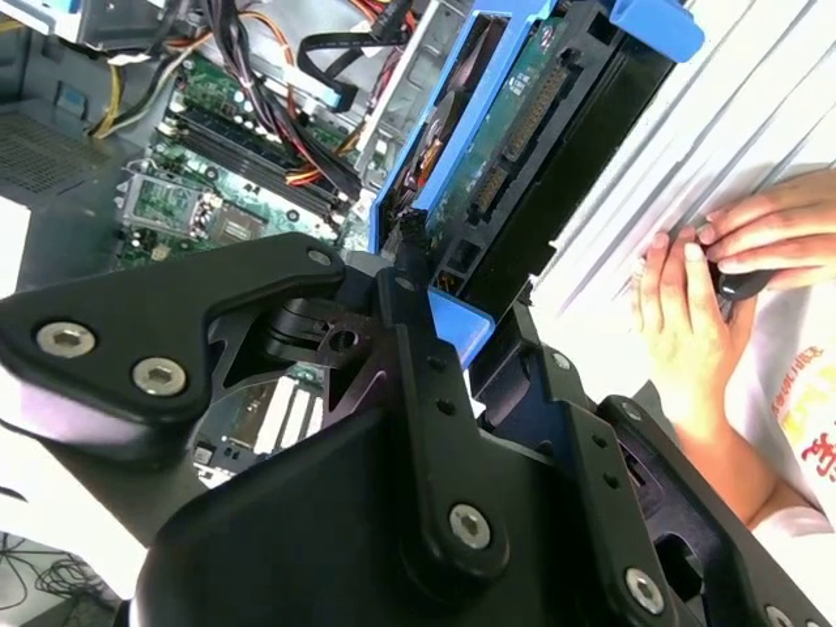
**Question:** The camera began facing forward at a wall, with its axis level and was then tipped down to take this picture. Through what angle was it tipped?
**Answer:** 60°

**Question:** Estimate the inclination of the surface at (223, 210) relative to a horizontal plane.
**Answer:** 2°

